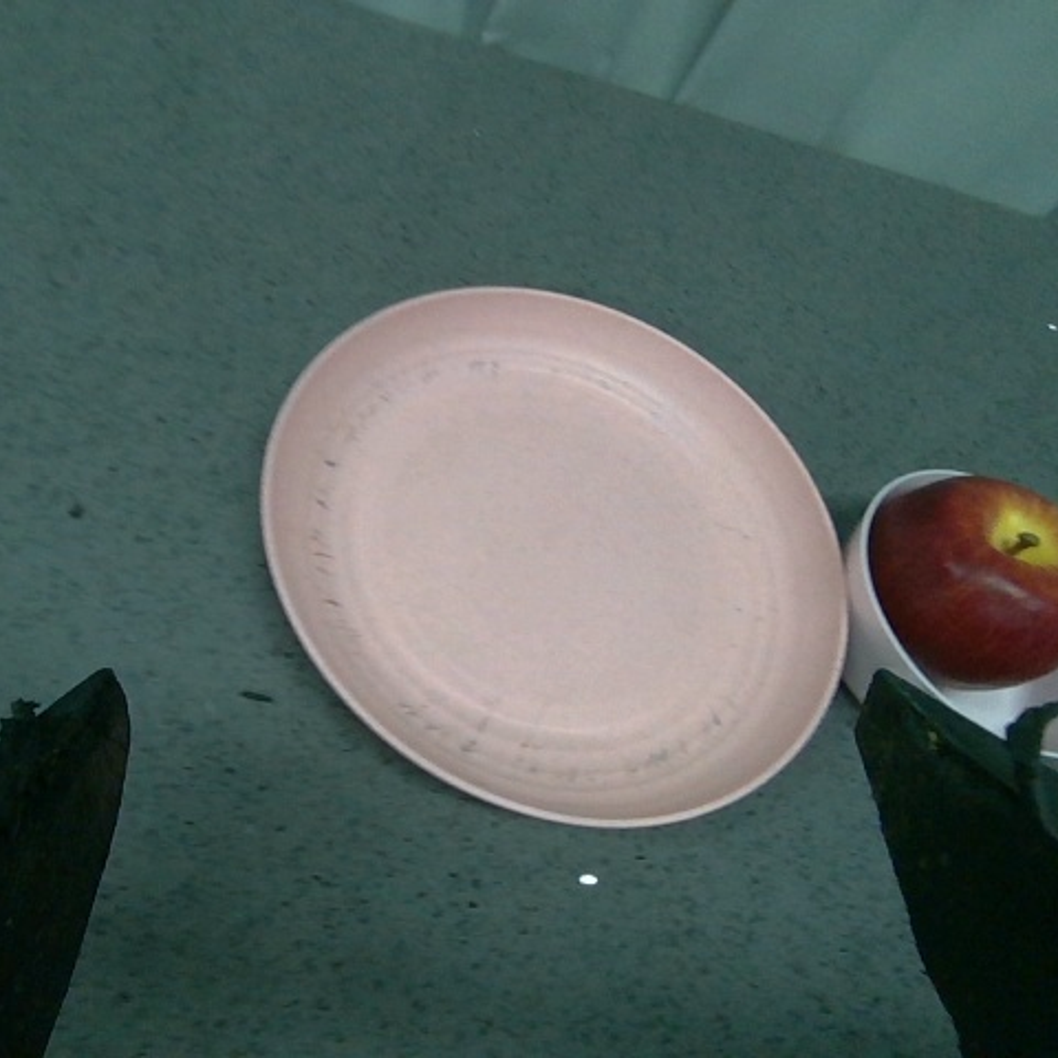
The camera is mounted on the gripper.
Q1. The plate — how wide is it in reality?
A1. 0.223 m

